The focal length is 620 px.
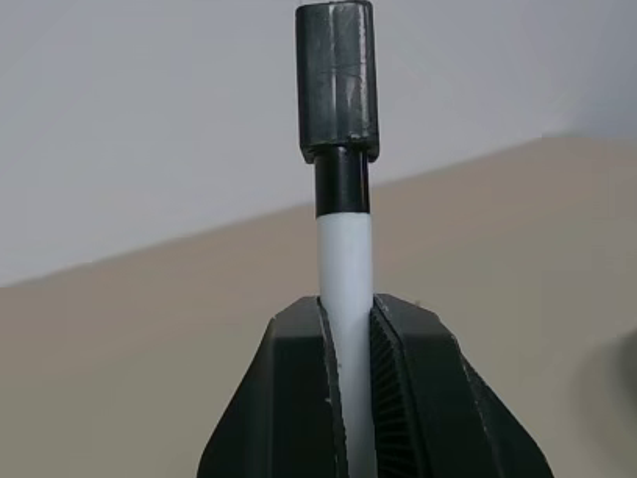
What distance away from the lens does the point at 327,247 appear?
9.9cm

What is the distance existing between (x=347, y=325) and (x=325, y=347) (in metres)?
0.019

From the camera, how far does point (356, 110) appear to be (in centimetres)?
10.2

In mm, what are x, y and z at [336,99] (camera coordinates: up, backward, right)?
(23, -102, 3)

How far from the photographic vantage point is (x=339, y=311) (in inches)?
3.72

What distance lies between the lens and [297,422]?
0.208ft

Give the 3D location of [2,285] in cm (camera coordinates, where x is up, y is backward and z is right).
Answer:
(-4.0, -52.3, -27.7)

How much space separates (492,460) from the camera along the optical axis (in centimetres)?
6.2

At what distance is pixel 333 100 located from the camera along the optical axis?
10.2cm

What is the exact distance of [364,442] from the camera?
0.289 feet

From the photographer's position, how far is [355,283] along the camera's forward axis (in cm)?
9.6

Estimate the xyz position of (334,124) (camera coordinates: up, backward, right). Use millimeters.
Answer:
(19, -101, 3)

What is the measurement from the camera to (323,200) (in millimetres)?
101
